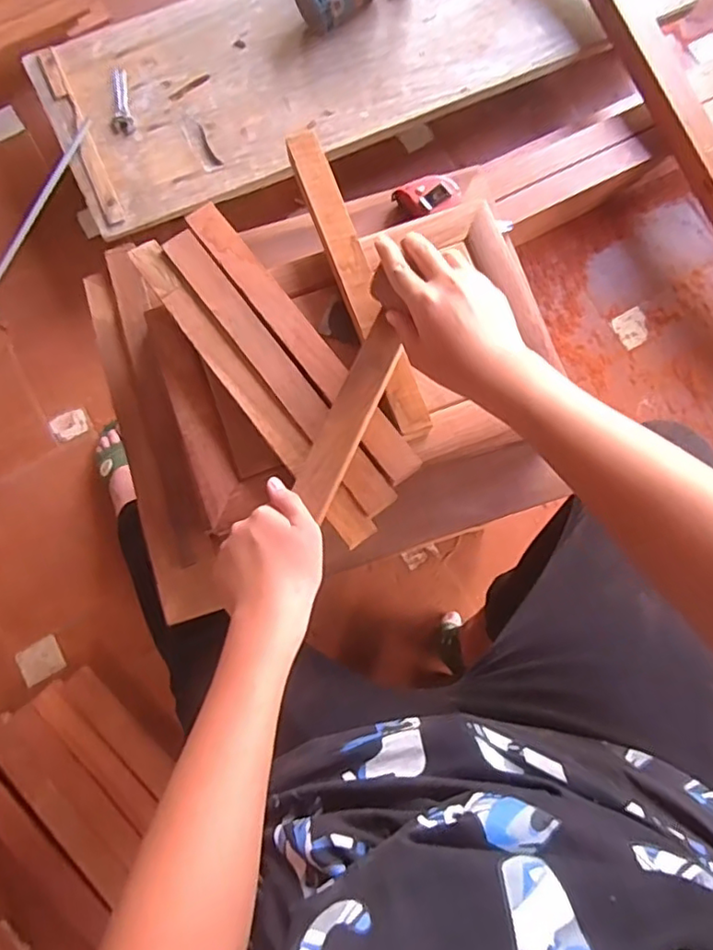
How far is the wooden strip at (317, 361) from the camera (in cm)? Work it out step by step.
Edges: (195, 211), (411, 474)
Real size ≈ 31.9 cm
Size in pixels = √((411 − 195)² + (474 − 211)²) = 340 px
Focal length ≈ 600 px
Distance = focal length × real size ÷ size in pixels = 600 × 31.9 ÷ 340 = 56.3 cm
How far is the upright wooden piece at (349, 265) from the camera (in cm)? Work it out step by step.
Edges: (296, 133), (420, 437)
Real size ≈ 31.5 cm
Size in pixels = √((420 − 296)² + (437 − 133)²) = 328 px
Distance = focal length × real size ÷ size in pixels = 600 × 31.5 ÷ 328 = 57.6 cm
